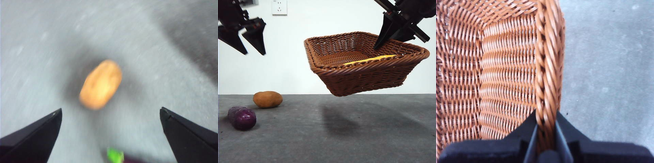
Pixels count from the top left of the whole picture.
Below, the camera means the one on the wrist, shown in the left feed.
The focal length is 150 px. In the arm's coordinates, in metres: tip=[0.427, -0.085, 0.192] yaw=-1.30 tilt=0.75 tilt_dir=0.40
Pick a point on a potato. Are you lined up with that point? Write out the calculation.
Potato: pixel (101, 84)
Going straight down, the gripper lands at: (123, 130)
Offset right in the picture ~ -0.032 m
Offset up in the picture ~ 0.074 m
Picture right, in the arm's axes = (cos(yaw), sin(yaw)) = (cos(-1.30), sin(-1.30)) = (0.267, -0.964)
Picture up, in the arm's axes = (-sin(yaw), cos(yaw)) = (0.964, 0.267)
Move = offset right * picture right + offset up * picture up = -0.032 * (0.267, -0.964) + 0.074 * (0.964, 0.267) = (0.063, 0.051) m
Goal = tip + move = (0.427, -0.085) + (0.063, 0.051) = (0.490, -0.034) m
Length of the move = sqrt(0.063**2 + 0.051**2) = 0.081 m
Lined up (within 0.02 m)? 0.081 >= 0.02, so no
